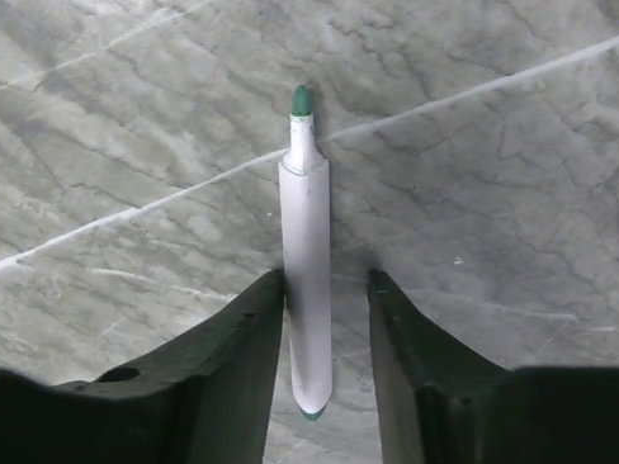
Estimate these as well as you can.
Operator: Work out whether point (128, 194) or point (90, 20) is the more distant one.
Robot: point (128, 194)
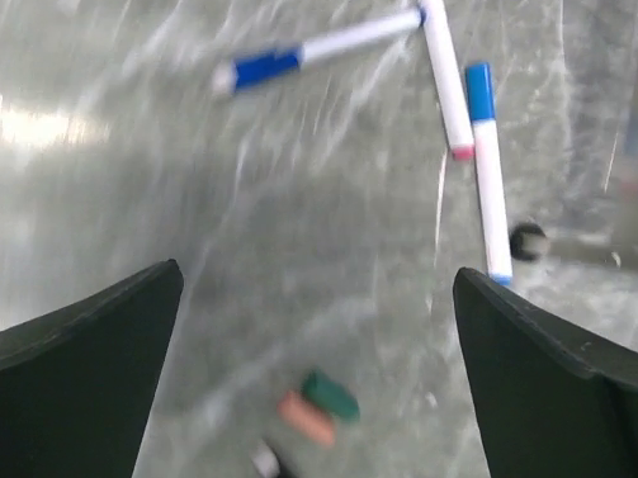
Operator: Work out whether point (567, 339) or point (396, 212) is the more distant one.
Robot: point (396, 212)
